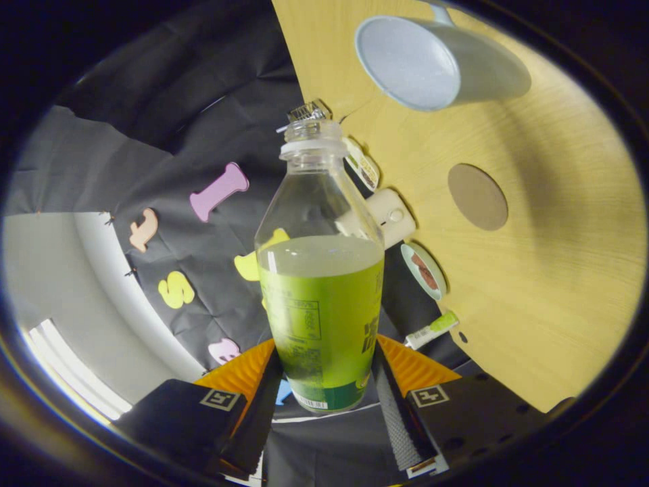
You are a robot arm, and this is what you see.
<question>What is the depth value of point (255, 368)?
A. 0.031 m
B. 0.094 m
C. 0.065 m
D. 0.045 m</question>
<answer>B.</answer>
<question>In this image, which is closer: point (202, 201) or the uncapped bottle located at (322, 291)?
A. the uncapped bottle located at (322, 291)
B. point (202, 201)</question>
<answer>A.</answer>
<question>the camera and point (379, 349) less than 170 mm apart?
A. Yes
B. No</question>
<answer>A.</answer>
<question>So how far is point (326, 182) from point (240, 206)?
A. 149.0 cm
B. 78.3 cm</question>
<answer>B.</answer>
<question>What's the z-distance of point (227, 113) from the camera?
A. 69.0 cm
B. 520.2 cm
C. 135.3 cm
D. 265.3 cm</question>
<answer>A.</answer>
